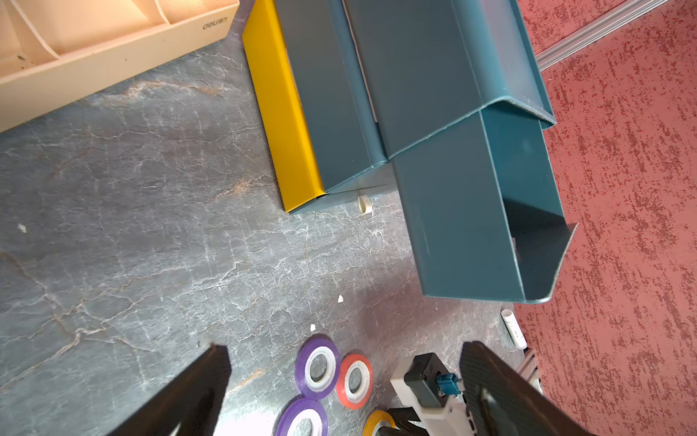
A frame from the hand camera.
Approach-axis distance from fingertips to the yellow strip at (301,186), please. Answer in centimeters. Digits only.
16.5
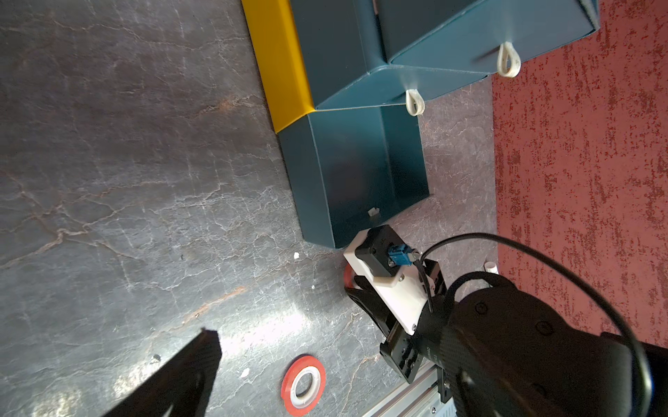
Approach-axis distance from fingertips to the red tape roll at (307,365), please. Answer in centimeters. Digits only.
9.8
